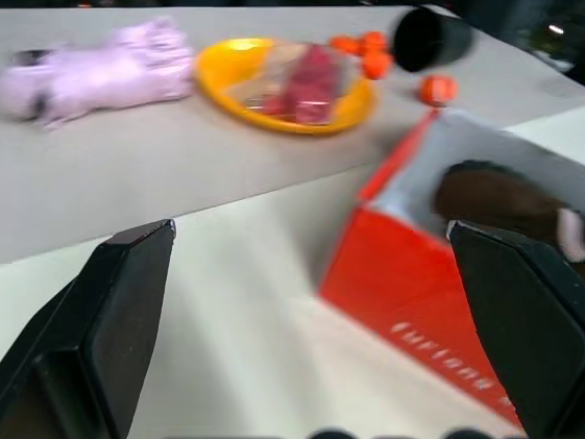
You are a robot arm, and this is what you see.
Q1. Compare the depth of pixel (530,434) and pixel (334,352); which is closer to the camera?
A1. pixel (530,434)

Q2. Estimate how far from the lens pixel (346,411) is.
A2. around 20.8 centimetres

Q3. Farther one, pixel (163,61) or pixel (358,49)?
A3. pixel (358,49)

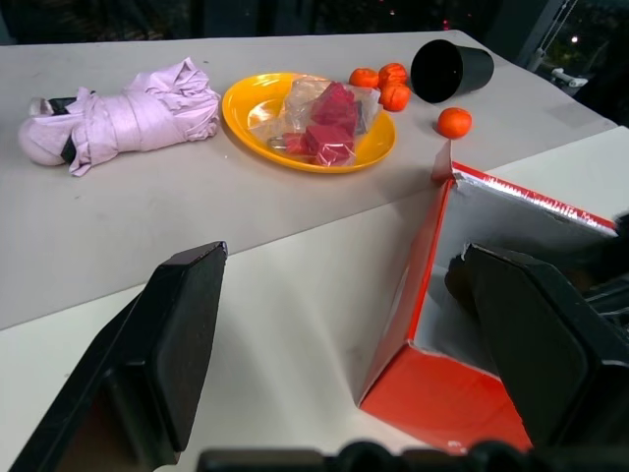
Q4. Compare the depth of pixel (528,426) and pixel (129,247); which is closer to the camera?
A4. pixel (528,426)

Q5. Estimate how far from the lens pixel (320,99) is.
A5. around 40.2 centimetres

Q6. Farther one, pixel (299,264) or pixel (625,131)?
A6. pixel (625,131)

